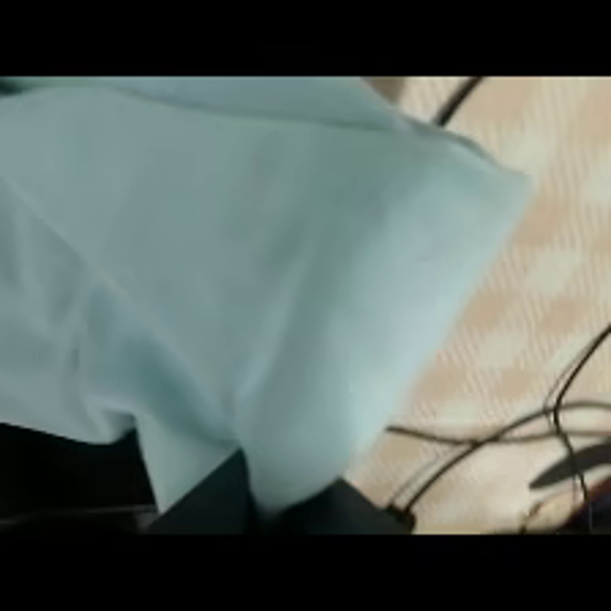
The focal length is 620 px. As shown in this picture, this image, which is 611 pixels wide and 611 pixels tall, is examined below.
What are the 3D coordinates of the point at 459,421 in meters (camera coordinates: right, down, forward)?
(0.171, 0.072, 0.552)

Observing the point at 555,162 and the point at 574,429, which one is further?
the point at 574,429

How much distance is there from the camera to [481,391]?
0.536 metres

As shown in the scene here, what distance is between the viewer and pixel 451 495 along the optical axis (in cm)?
62.9

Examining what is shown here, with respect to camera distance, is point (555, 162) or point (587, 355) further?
point (587, 355)

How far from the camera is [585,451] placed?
2.184 ft

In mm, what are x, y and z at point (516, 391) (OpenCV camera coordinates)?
(223, 46, 554)

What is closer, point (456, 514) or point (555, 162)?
point (555, 162)

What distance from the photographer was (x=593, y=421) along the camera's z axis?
2.062 ft

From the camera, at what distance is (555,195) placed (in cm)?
42.1

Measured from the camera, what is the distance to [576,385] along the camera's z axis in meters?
0.578

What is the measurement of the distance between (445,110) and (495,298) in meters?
0.166

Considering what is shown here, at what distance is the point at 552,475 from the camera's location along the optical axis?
677mm

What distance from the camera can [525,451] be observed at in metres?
0.624

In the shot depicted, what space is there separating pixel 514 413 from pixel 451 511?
139 mm

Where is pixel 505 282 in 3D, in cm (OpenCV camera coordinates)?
(17.7, -4.2, 45.9)

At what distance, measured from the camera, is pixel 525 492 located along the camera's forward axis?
68.0 cm

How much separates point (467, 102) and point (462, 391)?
0.253m

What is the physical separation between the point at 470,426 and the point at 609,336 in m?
0.141

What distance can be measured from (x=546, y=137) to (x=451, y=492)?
365mm

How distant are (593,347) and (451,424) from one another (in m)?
0.140
